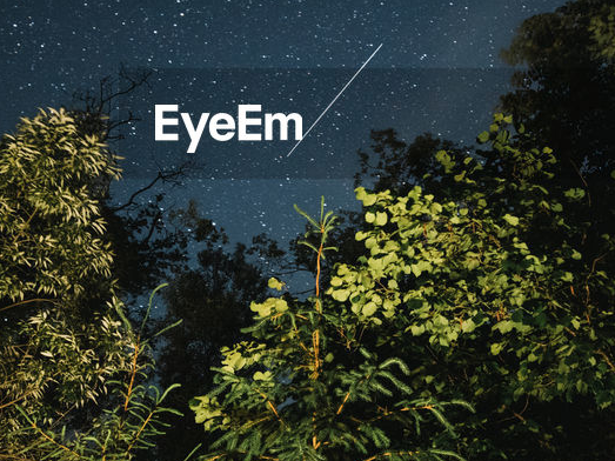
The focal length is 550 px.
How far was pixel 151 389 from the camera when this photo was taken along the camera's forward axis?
348cm

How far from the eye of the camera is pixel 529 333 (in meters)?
5.17

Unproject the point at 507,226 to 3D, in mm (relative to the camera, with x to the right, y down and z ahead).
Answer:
(1931, -92, 5193)

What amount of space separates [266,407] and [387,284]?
2.30 meters

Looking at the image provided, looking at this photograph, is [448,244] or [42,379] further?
[42,379]

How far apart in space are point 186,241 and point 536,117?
12.9m

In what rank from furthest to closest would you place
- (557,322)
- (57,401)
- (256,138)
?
(256,138) → (57,401) → (557,322)

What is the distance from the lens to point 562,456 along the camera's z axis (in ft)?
19.9

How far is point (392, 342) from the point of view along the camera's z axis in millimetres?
5359

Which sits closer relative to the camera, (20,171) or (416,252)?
(416,252)

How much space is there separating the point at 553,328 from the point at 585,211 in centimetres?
513

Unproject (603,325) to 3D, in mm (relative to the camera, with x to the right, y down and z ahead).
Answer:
(2699, 791, 5030)

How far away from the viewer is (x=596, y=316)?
5.20 metres

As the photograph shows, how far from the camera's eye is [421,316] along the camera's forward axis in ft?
17.0

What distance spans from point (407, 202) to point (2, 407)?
5.02 meters

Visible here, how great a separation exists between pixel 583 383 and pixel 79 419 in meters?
16.6

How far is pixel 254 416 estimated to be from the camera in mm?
3137

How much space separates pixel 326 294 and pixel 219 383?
136 cm

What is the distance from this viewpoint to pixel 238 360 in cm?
328

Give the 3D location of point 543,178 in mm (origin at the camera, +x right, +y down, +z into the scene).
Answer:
(3114, -738, 6947)

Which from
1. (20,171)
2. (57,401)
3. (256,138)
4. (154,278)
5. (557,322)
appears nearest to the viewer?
(557,322)

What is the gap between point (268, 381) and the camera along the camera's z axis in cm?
314
